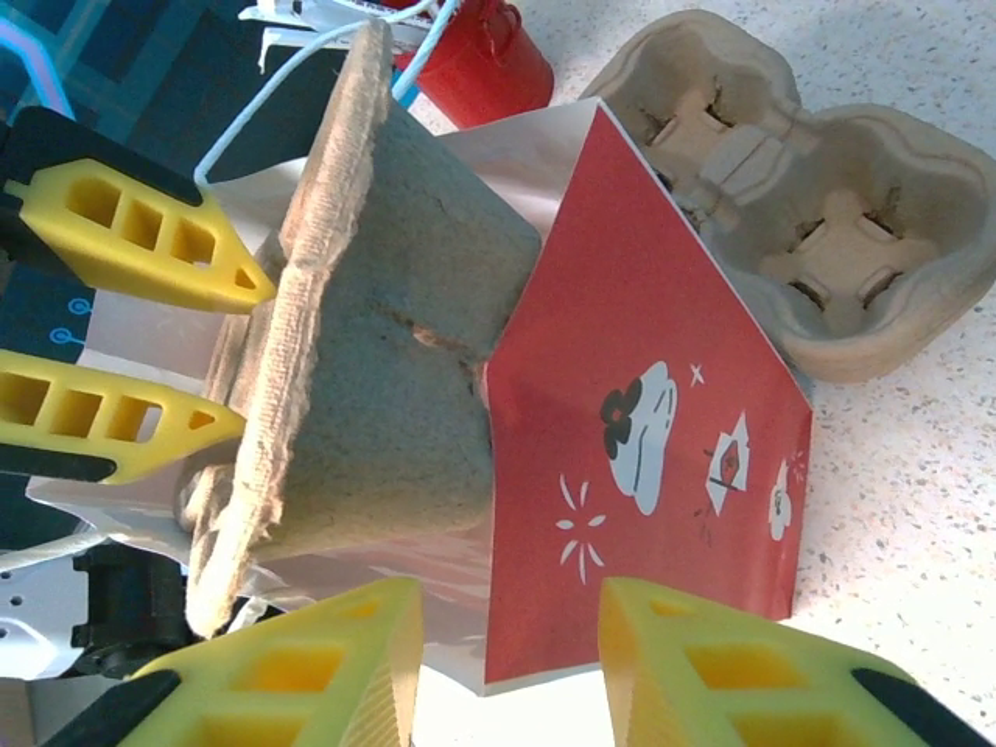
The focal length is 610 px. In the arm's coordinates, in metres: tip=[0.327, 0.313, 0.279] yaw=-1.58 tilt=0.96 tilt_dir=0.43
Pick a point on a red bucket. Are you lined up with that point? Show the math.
Red bucket: at (486, 73)
Spot straight below the gripper: (787, 613)
Gap right in the image ≈ -0.130 m
Gap up in the image ≈ 0.370 m
Image right, in the arm's axes = (cos(yaw), sin(yaw)) = (cos(-1.58), sin(-1.58)) = (-0.009, -1.000)
Image up, in the arm's axes = (-sin(yaw), cos(yaw)) = (1.000, -0.009)
Move = gap right * image right + gap up * image up = -0.130 * (-0.009, -1.000) + 0.370 * (1.000, -0.009) = (0.371, 0.127) m
Goal = tip + move = (0.327, 0.313) + (0.371, 0.127) = (0.698, 0.440) m
Length of the move = sqrt(0.371^2 + 0.127^2) = 0.392 m
Lined up (within 0.02 m)? 0.392 >= 0.02, so no
